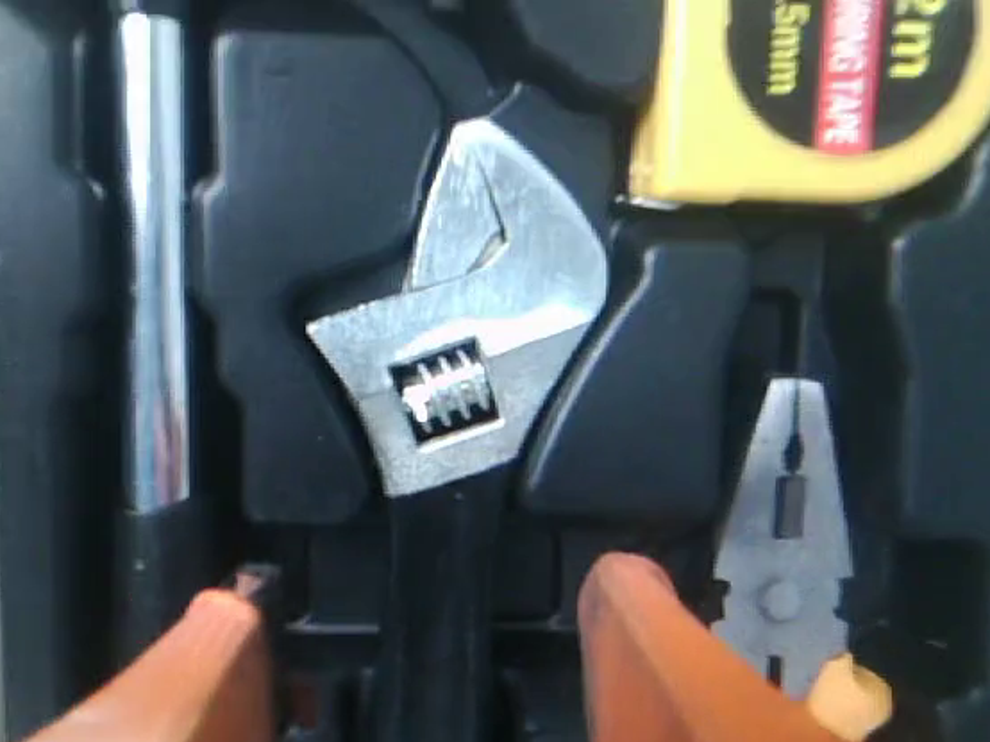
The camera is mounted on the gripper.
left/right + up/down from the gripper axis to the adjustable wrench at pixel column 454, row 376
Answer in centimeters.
The in-plane displacement from the gripper axis to the adjustable wrench at pixel column 454, row 376 amounts to 0.3cm right and 2.5cm up.
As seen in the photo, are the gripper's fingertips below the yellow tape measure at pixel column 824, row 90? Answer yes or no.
Yes.
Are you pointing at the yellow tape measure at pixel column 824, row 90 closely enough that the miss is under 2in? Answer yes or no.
No.
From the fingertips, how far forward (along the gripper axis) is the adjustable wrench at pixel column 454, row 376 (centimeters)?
The fingertips would draw even with the adjustable wrench at pixel column 454, row 376 after a forward move of 3.3cm.
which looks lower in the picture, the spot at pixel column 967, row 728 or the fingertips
In the picture, the spot at pixel column 967, row 728 appears lower than the fingertips.
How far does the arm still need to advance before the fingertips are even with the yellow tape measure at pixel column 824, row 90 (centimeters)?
The axial distance from the jaws to the yellow tape measure at pixel column 824, row 90 is 4.0cm.
